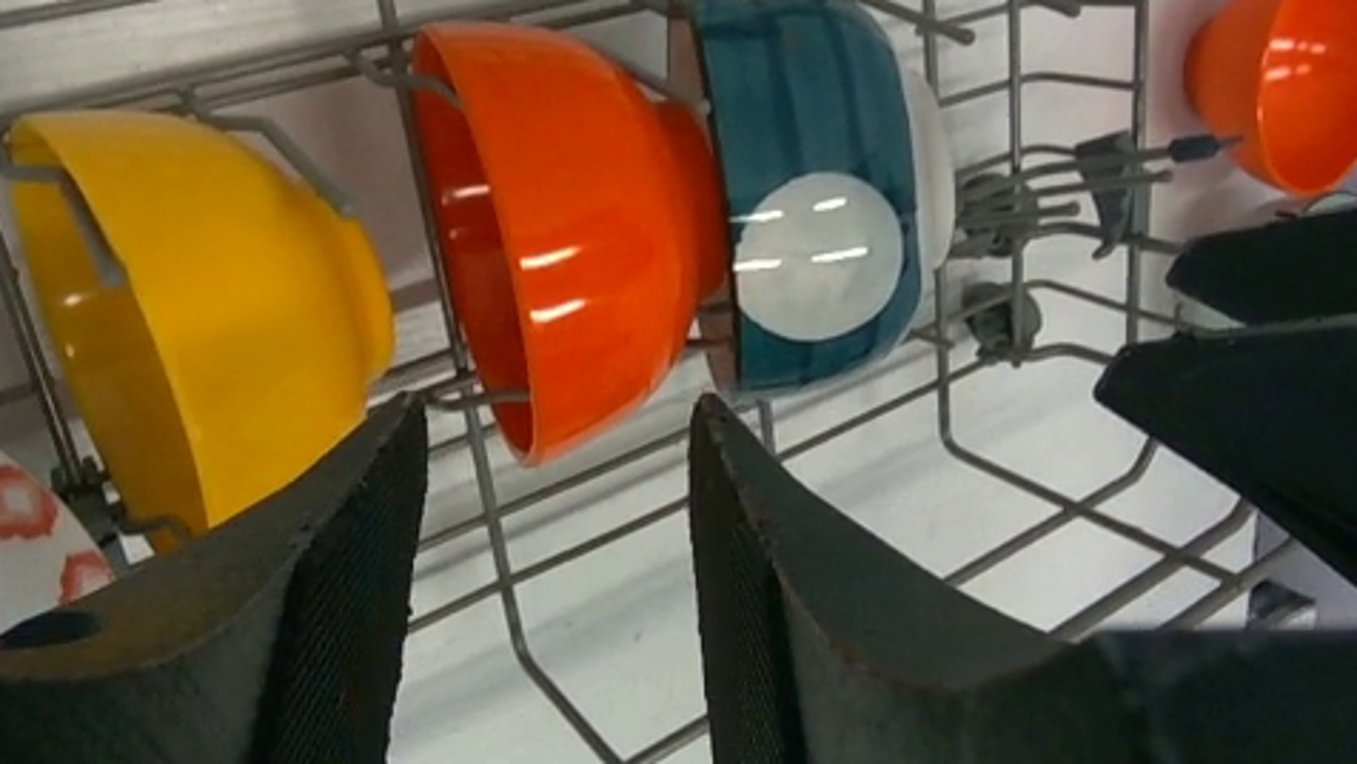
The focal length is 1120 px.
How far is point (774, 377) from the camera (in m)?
0.275
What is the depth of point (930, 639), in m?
0.072
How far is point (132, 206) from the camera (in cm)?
20.8
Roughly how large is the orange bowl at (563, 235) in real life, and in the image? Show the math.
Physical size ~ 9.0 cm
Edge pixels: (535, 29), (620, 416)
Apparent size = sqrt((620 - 535)**2 + (416 - 29)**2) = 396 px
